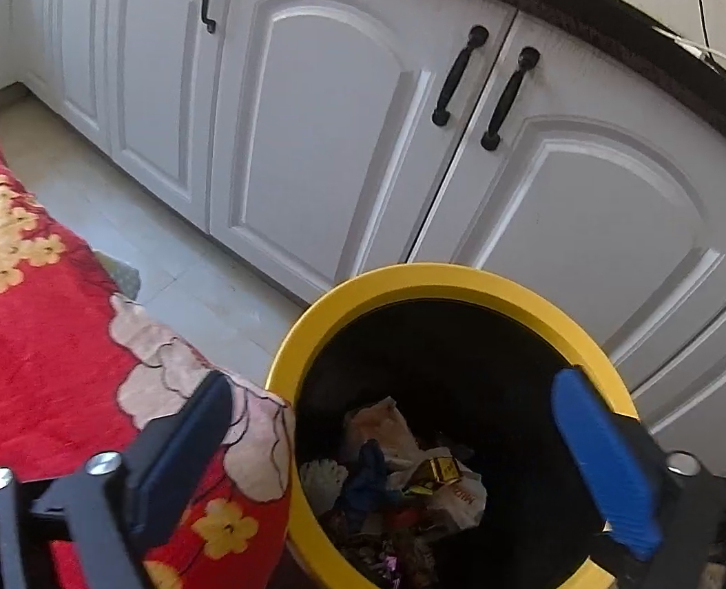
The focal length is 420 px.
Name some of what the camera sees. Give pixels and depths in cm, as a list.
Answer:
- dark bench (596, 7): 27.4 cm

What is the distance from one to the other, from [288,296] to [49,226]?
0.710 meters

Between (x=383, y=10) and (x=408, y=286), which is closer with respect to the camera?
(x=408, y=286)

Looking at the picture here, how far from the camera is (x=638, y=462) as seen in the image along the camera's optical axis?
79 millimetres

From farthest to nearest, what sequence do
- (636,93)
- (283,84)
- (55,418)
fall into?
(283,84) > (636,93) > (55,418)

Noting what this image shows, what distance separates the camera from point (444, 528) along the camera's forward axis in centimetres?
37.0

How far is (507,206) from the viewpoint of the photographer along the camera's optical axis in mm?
474

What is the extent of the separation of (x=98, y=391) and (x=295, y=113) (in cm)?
50.6

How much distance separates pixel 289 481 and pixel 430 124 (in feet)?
1.385

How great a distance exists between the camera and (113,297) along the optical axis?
17.6cm

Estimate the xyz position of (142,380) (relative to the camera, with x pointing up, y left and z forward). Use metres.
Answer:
(-0.036, 0.089, 0.152)

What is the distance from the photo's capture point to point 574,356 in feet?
1.027

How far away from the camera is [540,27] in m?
0.331

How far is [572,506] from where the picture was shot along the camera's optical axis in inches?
10.90

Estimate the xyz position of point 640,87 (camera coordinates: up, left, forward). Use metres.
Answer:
(0.199, -0.269, 0.311)

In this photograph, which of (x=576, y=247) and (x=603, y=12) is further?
(x=576, y=247)

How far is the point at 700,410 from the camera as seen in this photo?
0.467 m

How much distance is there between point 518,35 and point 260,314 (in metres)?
0.713
